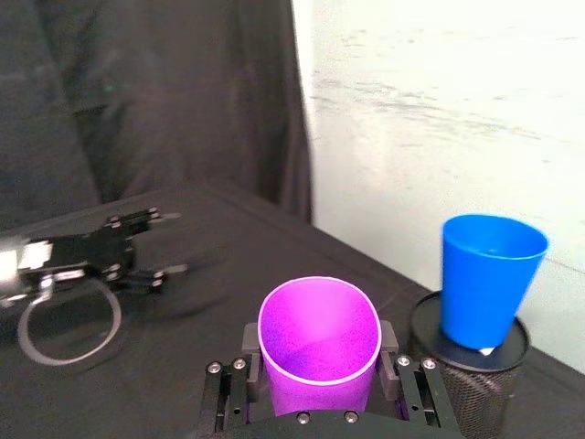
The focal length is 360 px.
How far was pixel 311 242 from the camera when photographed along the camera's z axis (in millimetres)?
577

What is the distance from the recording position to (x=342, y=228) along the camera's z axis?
1020 millimetres

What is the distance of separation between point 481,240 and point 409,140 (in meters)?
0.514

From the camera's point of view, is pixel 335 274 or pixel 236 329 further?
pixel 335 274

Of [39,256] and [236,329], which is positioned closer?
[39,256]

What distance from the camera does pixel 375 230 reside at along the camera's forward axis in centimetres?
91.0

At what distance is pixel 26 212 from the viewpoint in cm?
68.9

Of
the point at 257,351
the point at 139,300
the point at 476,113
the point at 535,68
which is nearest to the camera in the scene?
the point at 257,351

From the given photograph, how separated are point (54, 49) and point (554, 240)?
0.902 meters

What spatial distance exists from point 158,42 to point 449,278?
72.4 cm

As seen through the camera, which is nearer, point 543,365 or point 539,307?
point 543,365

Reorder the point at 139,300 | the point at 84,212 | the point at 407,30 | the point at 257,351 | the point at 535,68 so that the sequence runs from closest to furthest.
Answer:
1. the point at 257,351
2. the point at 139,300
3. the point at 535,68
4. the point at 407,30
5. the point at 84,212

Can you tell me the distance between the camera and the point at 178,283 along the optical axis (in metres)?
0.500

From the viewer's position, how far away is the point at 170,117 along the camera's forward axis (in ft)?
2.580

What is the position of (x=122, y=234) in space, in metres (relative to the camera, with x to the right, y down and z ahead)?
(-0.179, 0.015, 0.379)

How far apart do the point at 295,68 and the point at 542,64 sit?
0.557 metres

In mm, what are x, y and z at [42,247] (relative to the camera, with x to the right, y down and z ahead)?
(-247, 27, 353)

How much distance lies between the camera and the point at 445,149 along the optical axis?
0.674 metres

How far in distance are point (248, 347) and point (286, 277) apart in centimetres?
35.3

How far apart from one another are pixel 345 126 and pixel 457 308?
2.298ft

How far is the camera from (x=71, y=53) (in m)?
0.649

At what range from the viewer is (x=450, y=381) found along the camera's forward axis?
0.817ft

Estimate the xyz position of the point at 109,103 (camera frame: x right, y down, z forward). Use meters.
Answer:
(-0.365, -0.233, 0.715)
